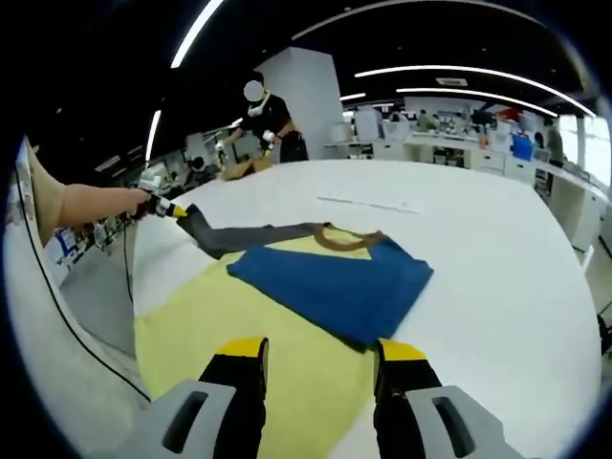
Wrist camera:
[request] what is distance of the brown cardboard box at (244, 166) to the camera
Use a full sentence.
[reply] The distance from the camera to the brown cardboard box at (244, 166) is 126.5 centimetres.
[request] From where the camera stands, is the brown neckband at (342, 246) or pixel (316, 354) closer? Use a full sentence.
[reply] When the brown neckband at (342, 246) and pixel (316, 354) are compared by distance to the camera, the closer is pixel (316, 354).
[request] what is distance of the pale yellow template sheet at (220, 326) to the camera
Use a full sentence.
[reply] In this image, the depth of the pale yellow template sheet at (220, 326) is roughly 23.4 centimetres.
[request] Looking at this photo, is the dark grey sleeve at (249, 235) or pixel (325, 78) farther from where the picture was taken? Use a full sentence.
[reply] In terms of distance to the camera, between the dark grey sleeve at (249, 235) and pixel (325, 78) the larger belongs to pixel (325, 78).
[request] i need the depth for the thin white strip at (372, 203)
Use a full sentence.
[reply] The distance from the camera to the thin white strip at (372, 203) is 49.1 centimetres.
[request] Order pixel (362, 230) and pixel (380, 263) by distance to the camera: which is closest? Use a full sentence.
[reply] When pixel (362, 230) and pixel (380, 263) are compared by distance to the camera, the closer is pixel (380, 263).
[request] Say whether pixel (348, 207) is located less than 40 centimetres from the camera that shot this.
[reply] no
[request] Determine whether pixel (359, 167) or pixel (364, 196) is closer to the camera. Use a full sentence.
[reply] Between pixel (359, 167) and pixel (364, 196), the lens is nearest to pixel (364, 196).
